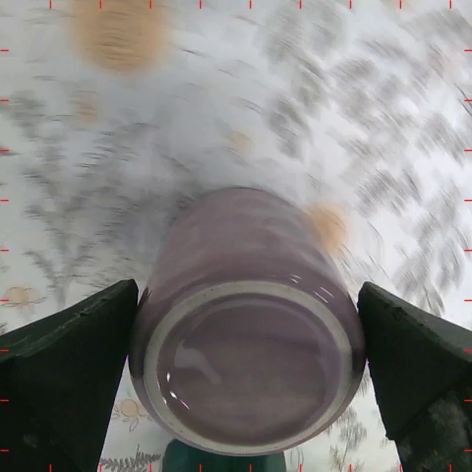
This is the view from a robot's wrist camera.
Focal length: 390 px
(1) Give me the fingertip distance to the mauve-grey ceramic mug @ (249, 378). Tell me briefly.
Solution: About 1.6 inches from the mauve-grey ceramic mug @ (249, 378).
